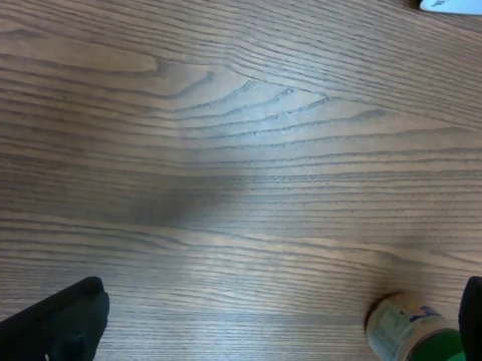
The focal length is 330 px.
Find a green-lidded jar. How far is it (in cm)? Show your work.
Location: (411, 334)
Opposite edges: (367, 326), (450, 326)
Span in the image = 450 - 367 = 83 px
Real span: about 7.0 cm
Depth = focal length * real span / span in the image = 330 * 7.0 / 83 = 27.8 cm
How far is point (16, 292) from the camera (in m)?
0.235
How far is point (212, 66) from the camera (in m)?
0.238
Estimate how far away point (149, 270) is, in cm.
25.4
